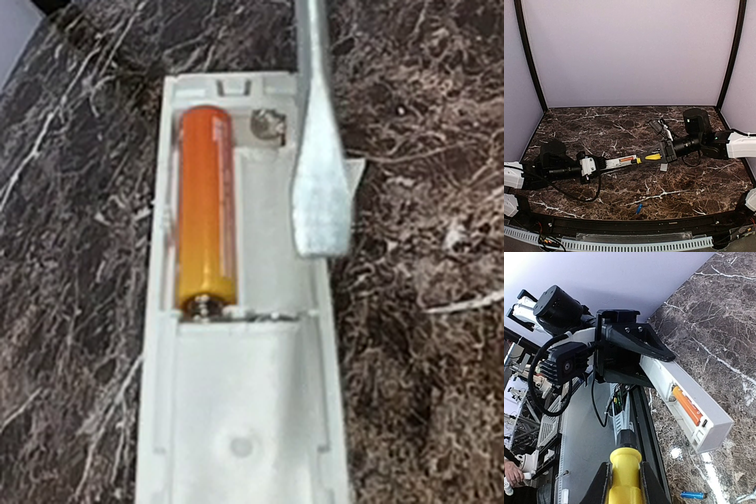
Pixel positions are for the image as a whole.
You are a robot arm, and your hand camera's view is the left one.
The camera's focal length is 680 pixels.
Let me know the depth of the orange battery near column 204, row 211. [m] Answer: ~0.115 m
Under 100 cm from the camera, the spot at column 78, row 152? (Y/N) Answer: Y
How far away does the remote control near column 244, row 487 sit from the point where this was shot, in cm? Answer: ~8.7 cm
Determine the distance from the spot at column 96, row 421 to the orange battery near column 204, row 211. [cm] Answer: ~27.8 cm
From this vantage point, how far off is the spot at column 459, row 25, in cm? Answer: ~37.3 cm
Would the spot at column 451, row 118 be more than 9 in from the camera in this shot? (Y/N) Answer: Y
